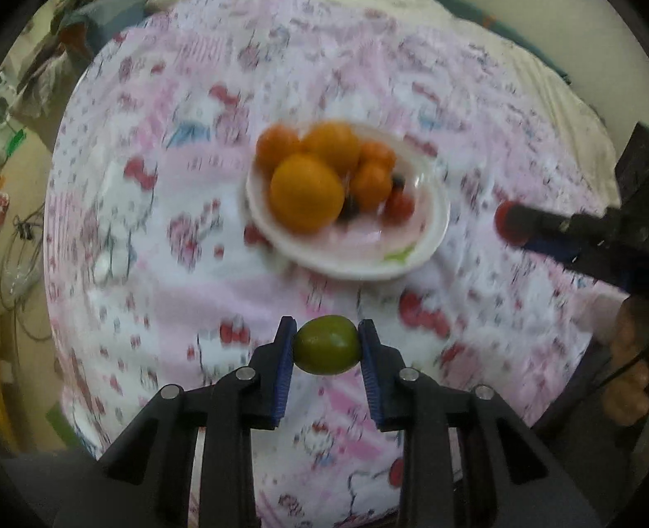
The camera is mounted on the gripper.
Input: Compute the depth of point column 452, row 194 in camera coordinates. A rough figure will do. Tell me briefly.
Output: The distance between the lens and point column 452, row 194 is 0.27 m.
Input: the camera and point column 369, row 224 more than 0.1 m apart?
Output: yes
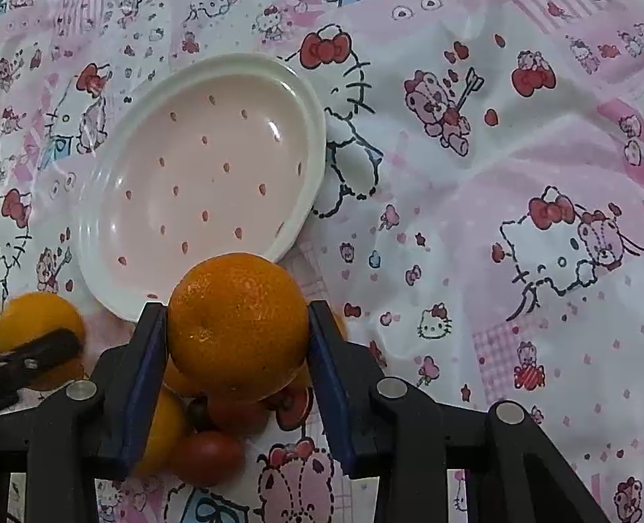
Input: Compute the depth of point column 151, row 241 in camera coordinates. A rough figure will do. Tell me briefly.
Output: The distance between the lens and point column 151, row 241 is 0.27 m.
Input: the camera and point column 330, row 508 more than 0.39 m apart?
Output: no
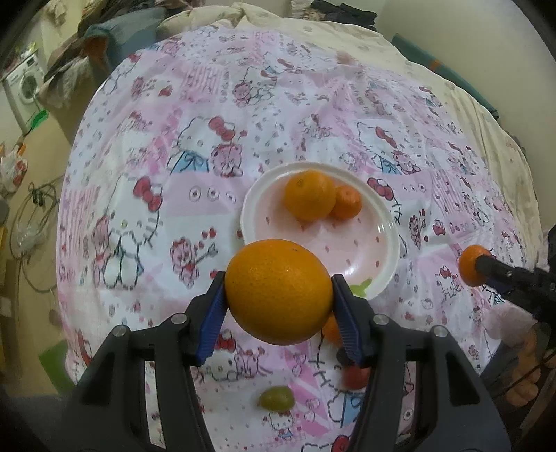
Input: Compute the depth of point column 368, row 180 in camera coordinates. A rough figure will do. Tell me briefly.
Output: The distance between the lens and point column 368, row 180 is 0.31 m.
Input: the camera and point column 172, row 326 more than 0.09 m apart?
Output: no
